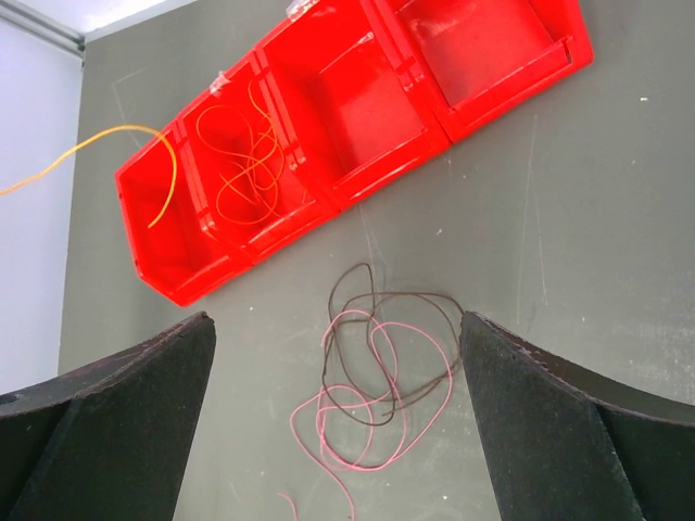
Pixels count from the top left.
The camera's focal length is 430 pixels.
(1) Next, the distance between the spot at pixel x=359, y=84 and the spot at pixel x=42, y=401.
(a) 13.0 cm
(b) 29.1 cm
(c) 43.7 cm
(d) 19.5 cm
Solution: c
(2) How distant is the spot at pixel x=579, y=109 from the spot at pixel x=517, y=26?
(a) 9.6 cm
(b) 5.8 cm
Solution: a
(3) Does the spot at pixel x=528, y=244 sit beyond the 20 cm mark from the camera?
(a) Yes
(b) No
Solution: a
